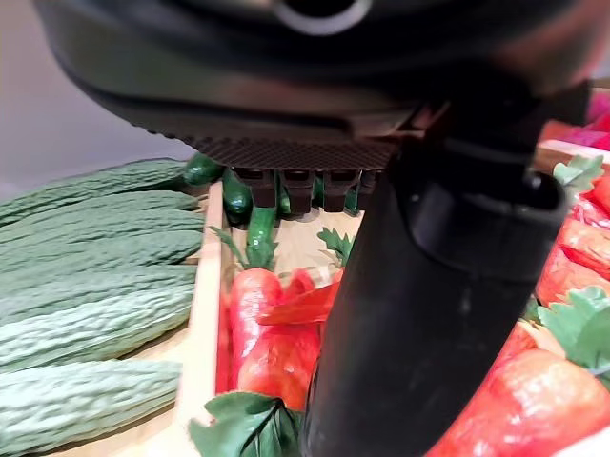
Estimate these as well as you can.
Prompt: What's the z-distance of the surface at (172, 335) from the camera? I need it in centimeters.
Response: 23.7 cm

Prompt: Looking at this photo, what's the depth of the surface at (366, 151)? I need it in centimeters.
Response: 6.5 cm

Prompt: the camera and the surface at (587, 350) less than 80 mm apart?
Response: no

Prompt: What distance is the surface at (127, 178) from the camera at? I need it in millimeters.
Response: 403 mm

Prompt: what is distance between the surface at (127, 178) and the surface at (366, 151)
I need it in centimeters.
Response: 44.2 cm

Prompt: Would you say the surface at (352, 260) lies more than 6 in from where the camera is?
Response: no

